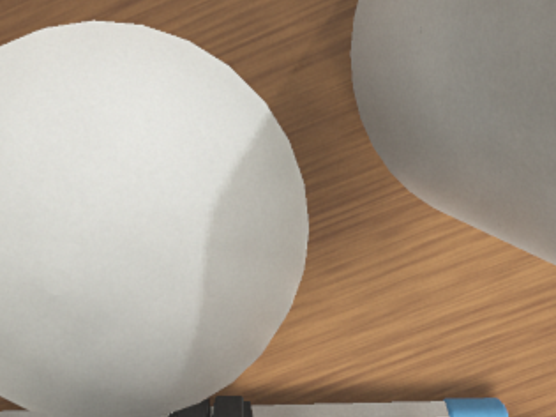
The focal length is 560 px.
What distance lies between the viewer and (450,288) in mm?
138

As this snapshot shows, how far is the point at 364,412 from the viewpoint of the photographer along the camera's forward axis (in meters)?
0.134

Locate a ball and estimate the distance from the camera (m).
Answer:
(101, 223), 0.065 m

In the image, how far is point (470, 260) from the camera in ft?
0.451

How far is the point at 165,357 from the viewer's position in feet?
0.235
